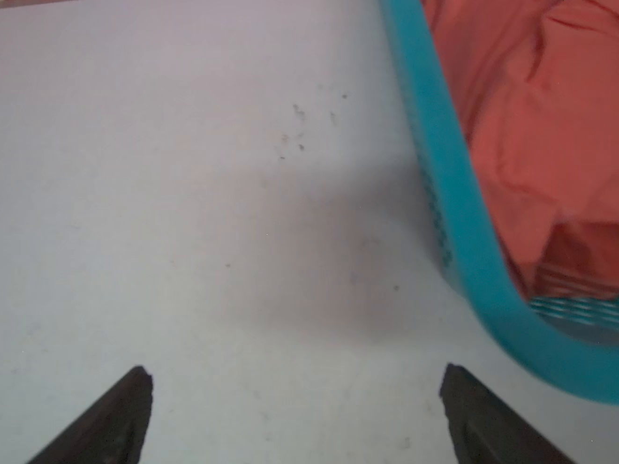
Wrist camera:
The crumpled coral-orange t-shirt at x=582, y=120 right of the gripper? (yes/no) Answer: yes
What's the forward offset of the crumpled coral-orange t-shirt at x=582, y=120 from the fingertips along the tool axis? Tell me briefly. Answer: Approx. 8.7 centimetres.
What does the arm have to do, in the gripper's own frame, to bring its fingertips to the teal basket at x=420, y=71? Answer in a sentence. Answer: In the gripper frame, the offset from the fingertips to the teal basket at x=420, y=71 is 5.1 centimetres right, 7.6 centimetres up and 7.0 centimetres forward.
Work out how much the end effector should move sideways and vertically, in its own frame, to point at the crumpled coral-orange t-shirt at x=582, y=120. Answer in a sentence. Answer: The gripper should go 13.8 centimetres right and 5.4 centimetres up.
